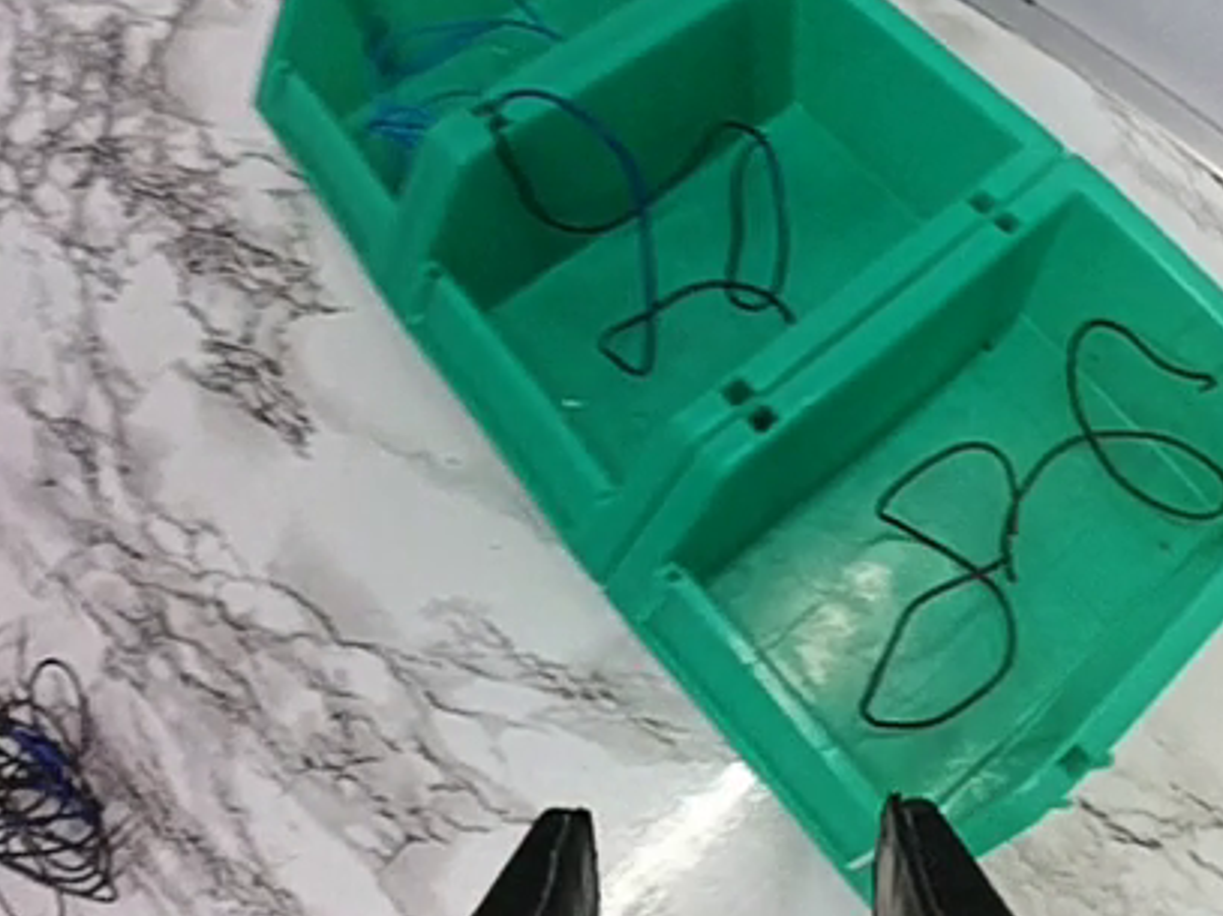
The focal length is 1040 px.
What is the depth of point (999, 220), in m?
0.281
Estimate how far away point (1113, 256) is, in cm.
28.6
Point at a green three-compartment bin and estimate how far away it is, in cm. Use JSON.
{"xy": [677, 334], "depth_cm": 35.3}
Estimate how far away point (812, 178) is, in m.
0.379
